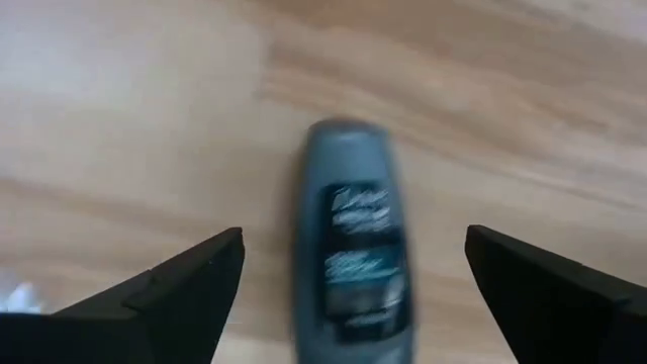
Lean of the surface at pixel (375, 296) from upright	77 deg
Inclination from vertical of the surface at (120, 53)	90 deg
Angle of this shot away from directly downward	16 deg
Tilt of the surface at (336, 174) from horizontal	21 deg
